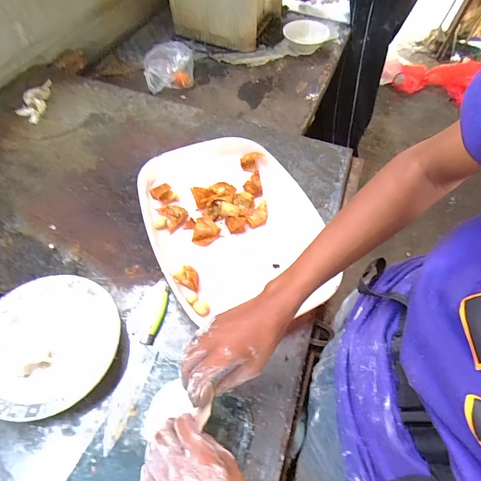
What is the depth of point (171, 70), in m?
0.900
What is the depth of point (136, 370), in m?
0.486
